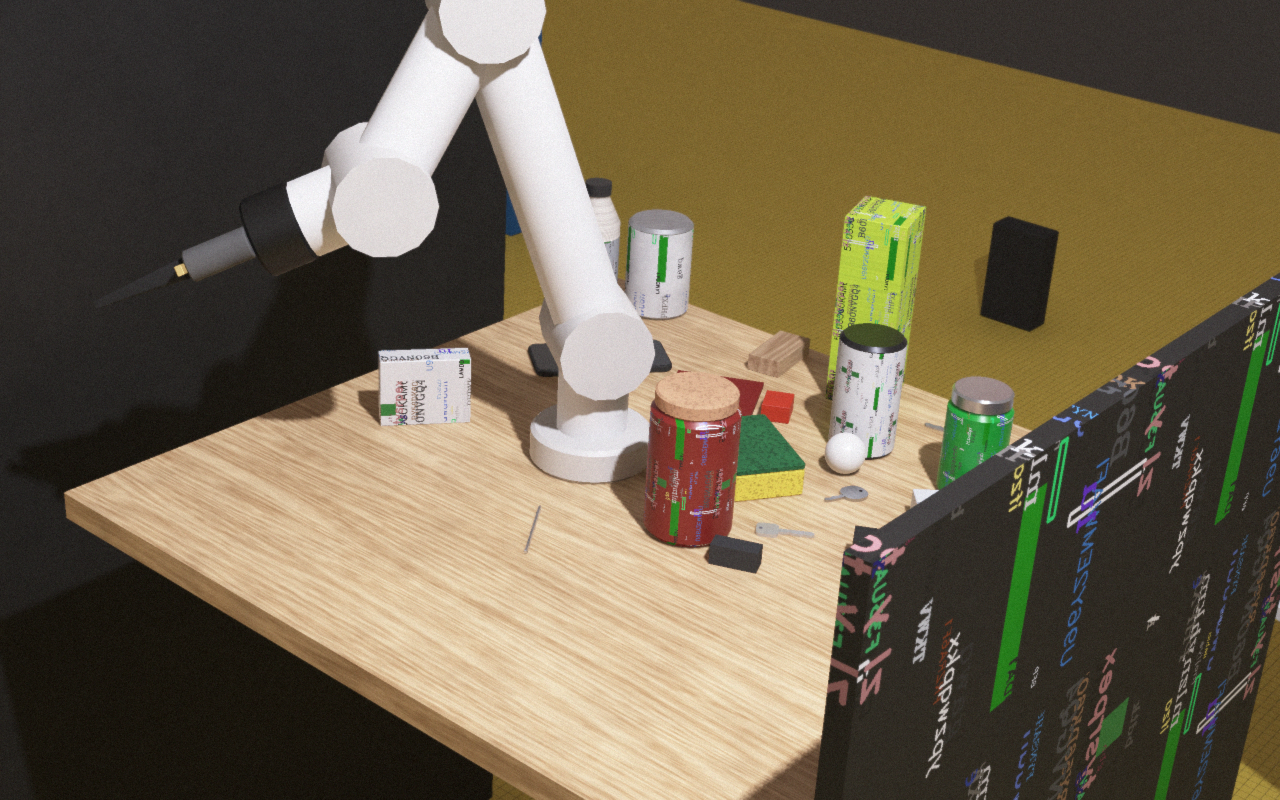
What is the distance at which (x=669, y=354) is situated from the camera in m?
2.012

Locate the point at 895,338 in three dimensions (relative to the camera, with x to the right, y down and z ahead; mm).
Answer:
(248, -60, 1779)

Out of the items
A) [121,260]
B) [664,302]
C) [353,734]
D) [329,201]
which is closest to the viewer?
[329,201]

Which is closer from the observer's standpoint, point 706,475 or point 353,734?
point 706,475

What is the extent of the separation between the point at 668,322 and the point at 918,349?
89.36 inches

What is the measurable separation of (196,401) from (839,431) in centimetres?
71.5

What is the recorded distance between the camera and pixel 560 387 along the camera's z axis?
173.7 centimetres

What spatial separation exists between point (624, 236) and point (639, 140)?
82.7cm

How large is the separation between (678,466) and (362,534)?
0.288 meters

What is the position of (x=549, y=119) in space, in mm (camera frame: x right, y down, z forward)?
(-79, -244, 1593)

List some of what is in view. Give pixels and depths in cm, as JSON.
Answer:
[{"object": "sponge", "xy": [766, 462], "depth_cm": 172.1}, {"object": "jar", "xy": [692, 458], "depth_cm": 159.3}]

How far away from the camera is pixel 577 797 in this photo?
1.319 m

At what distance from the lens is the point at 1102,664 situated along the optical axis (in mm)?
1433

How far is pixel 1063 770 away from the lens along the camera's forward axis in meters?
1.442

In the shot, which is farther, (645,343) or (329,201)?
(645,343)

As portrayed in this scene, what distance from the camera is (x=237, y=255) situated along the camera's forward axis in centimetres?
155.0

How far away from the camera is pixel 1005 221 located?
4377mm

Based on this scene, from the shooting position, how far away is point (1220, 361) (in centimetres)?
141.8
